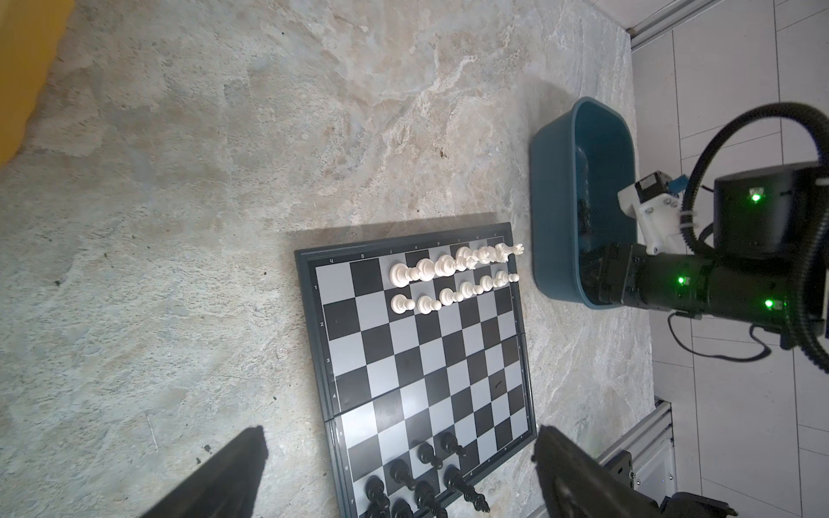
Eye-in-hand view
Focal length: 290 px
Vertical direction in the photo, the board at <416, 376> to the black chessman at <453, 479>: down.
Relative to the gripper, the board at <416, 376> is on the right.
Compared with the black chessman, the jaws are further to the left in the image.
